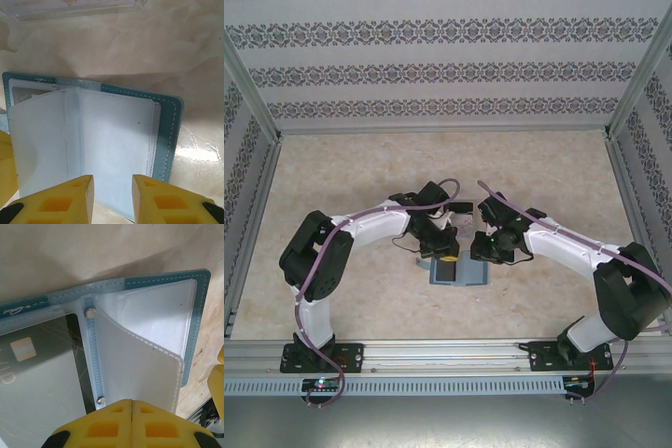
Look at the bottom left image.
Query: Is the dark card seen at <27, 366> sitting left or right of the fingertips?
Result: left
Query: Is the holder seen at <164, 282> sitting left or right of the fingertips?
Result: right
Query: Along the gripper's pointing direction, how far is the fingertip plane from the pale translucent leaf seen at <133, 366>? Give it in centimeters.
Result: 1.0
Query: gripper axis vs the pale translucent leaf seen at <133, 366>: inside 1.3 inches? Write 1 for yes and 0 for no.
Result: 1
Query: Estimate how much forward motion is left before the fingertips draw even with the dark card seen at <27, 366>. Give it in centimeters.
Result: 1.2
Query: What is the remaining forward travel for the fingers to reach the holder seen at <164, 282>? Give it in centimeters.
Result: 6.5
